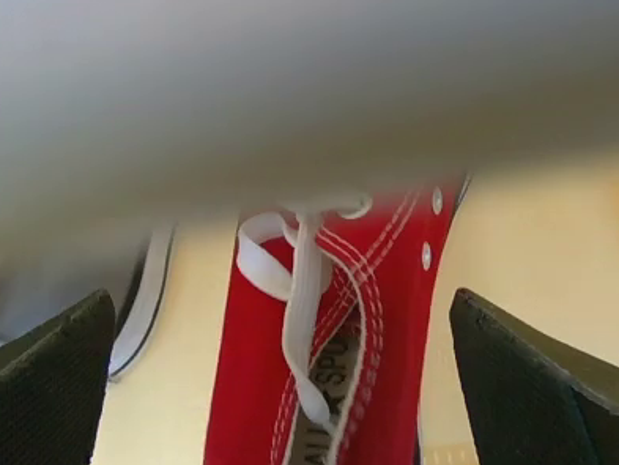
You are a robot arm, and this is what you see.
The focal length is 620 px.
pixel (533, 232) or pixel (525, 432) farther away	pixel (533, 232)
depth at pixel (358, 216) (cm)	17.1
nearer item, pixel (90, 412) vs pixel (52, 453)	pixel (52, 453)
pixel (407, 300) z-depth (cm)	16.5
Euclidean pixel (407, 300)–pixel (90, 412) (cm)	8.3
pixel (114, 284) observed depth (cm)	21.5
